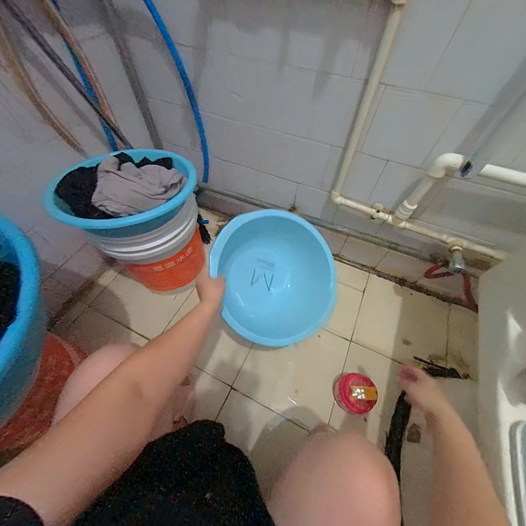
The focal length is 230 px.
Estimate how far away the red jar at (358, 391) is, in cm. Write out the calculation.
Endpoints: (333, 393), (378, 393)
True size ≈ 13.1 cm
Apparent size = 378 - 333 = 45 px
Distance from the camera = focal length · true size / apparent size = 230 · 13.1 / 45 = 67.0 cm
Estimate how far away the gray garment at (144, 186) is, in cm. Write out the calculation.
Endpoints: (96, 183), (186, 182)
True size ≈ 20.6 cm
Apparent size = √((186 - 96)² + (183 - 182)²) = 90 px
Distance from the camera = focal length · true size / apparent size = 230 · 20.6 / 90 = 52.6 cm
